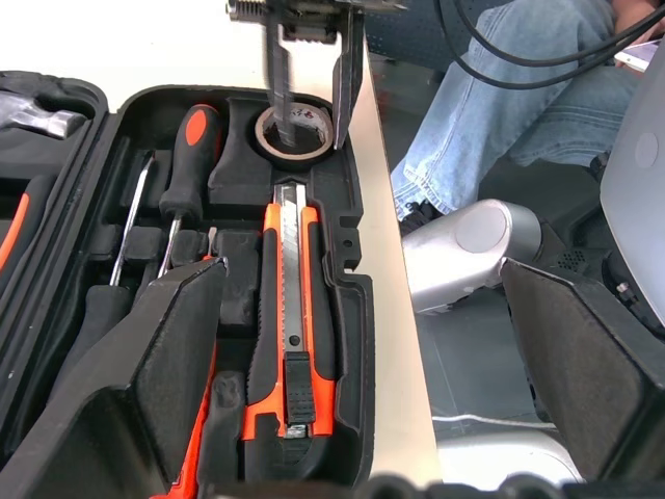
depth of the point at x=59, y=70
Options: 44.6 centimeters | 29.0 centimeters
29.0 centimeters
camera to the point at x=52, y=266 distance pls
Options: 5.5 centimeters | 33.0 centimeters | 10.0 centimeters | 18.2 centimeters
18.2 centimeters
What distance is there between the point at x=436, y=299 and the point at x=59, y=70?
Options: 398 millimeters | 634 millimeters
398 millimeters
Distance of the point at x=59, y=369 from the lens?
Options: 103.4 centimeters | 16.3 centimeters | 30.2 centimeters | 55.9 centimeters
16.3 centimeters
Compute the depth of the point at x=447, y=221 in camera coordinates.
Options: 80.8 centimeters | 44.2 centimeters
44.2 centimeters
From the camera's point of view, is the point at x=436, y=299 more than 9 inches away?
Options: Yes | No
Yes
